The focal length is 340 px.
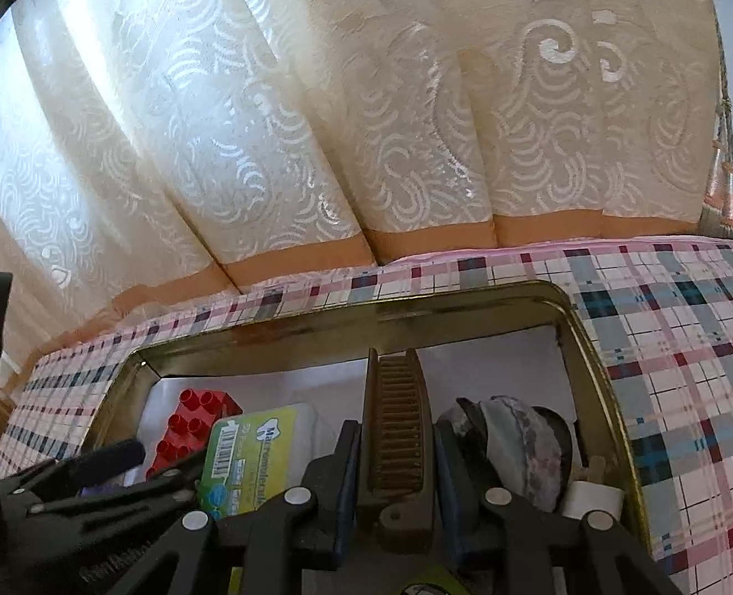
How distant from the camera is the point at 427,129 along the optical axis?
203 millimetres

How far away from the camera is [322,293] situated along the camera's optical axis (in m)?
0.28

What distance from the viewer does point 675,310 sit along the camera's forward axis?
15.7 cm

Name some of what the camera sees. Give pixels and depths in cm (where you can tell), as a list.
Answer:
- green packet [249,460]: 10.3 cm
- brown comb [397,438]: 10.6 cm
- white roll [593,502]: 7.3 cm
- tin [591,338]
- grey stone [513,444]: 8.9 cm
- red brick [193,427]

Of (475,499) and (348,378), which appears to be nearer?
(475,499)

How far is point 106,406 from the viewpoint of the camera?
0.596ft

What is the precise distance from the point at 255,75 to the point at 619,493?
10.94 inches

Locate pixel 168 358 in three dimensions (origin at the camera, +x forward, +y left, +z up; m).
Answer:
(0.217, 0.146, -0.040)

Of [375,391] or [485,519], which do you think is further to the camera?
[375,391]

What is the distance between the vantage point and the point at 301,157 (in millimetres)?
225

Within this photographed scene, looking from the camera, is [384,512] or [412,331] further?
[412,331]

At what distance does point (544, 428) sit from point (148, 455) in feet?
0.79

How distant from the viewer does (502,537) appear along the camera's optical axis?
0.06 metres

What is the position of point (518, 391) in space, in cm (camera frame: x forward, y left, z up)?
(14.5, -7.2, -4.3)

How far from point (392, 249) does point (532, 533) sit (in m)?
0.24

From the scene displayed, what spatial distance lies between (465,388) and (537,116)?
0.17 meters

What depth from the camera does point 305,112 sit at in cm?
20.7

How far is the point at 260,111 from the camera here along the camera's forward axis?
198 millimetres
